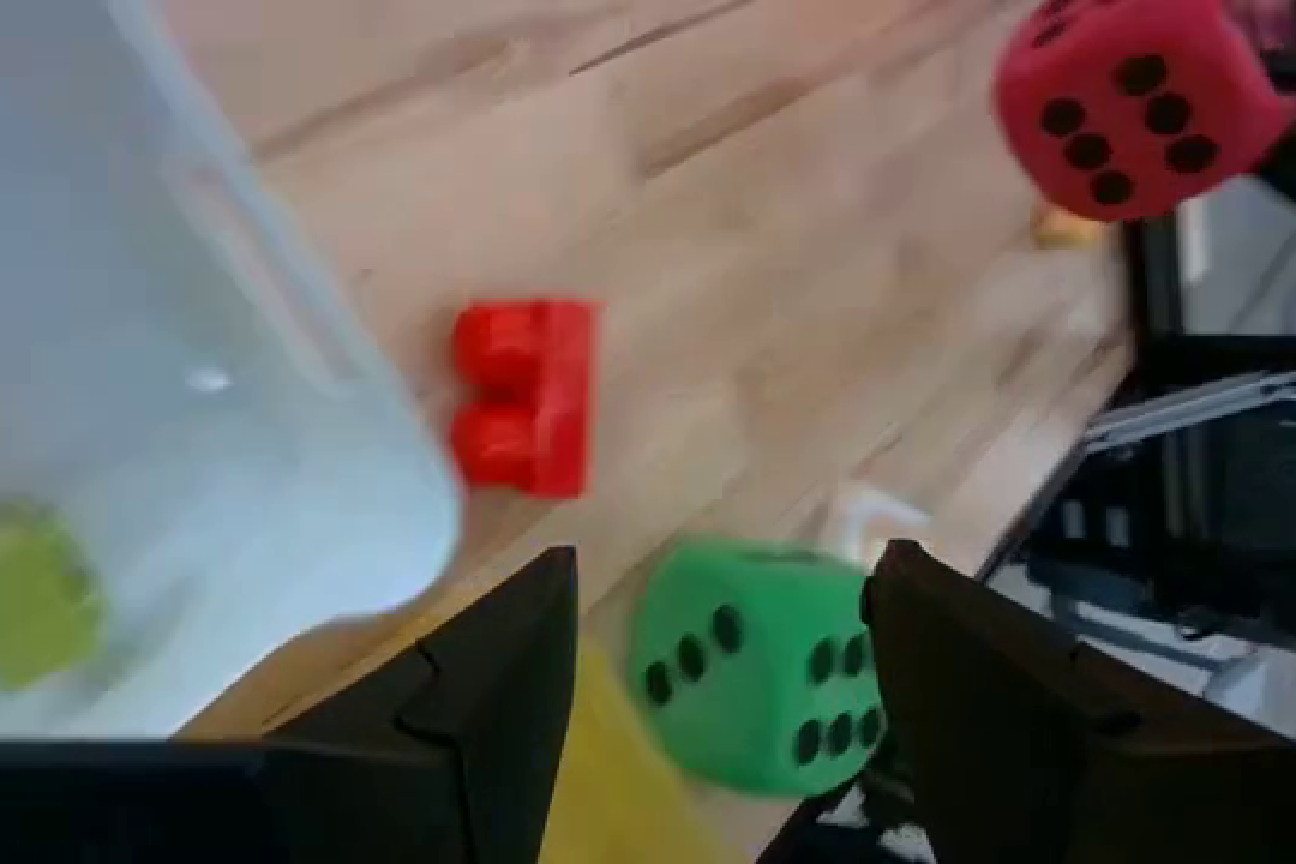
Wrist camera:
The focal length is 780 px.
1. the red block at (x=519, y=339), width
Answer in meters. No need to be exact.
0.04 meters.
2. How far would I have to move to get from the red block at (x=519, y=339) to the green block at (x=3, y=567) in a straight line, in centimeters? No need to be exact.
14 centimeters.
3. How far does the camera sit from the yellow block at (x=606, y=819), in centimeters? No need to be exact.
32 centimeters.
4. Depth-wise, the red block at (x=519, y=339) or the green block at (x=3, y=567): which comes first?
The green block.
